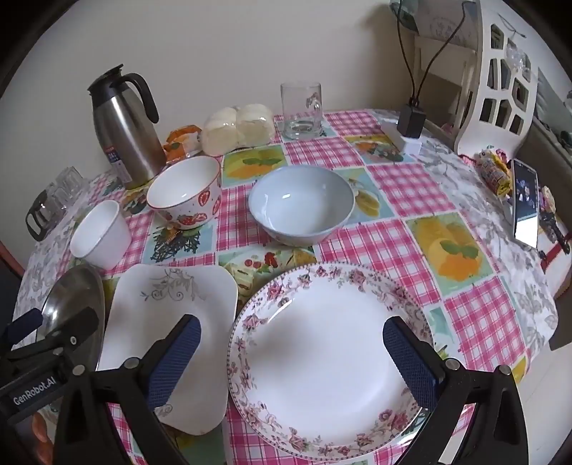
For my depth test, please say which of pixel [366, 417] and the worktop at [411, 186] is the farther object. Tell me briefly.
Farther: the worktop at [411, 186]
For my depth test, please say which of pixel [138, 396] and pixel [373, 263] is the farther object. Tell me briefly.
Farther: pixel [373, 263]
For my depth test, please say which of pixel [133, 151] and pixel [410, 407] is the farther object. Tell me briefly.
Farther: pixel [133, 151]
